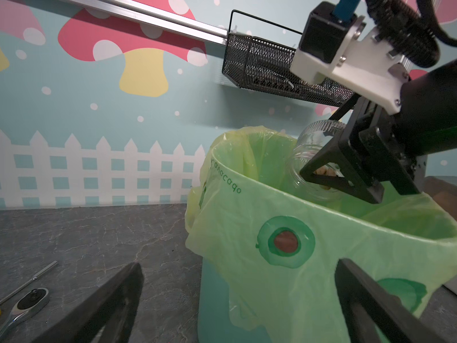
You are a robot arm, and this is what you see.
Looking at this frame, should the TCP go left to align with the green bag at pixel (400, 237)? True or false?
false
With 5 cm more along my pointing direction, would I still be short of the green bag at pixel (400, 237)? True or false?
false
